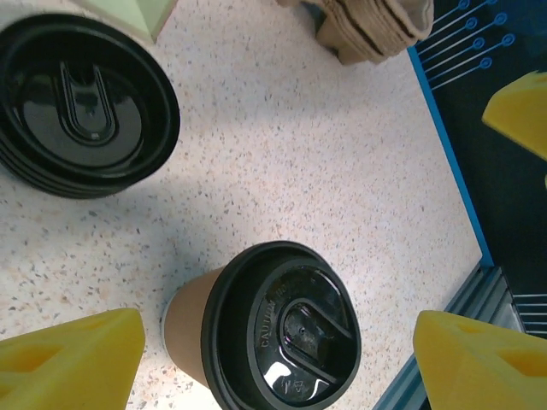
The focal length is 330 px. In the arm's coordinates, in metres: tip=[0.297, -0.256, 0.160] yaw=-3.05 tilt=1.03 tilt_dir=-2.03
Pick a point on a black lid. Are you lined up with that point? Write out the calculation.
Black lid: at (282, 339)
Where the gripper would land, going straight down: (120, 324)
Error right in the picture ≈ 0.039 m
Error up in the picture ≈ -0.006 m
Picture right, in the arm's axes = (cos(yaw), sin(yaw)) = (cos(-3.05), sin(-3.05)) = (-0.996, -0.091)
Picture up, in the arm's axes = (-sin(yaw), cos(yaw)) = (0.091, -0.996)
Move = error right · picture right + error up · picture up = 0.039 · (-0.996, -0.091) + (-0.006) · (0.091, -0.996) = (-0.039, 0.002) m
Target = tip + move = (0.297, -0.256) + (-0.039, 0.002) = (0.258, -0.254) m
Length of the move = √((-0.039)² + 0.002²) = 0.039 m
Lined up (within 0.02 m)? 0.039 ≥ 0.02, so no
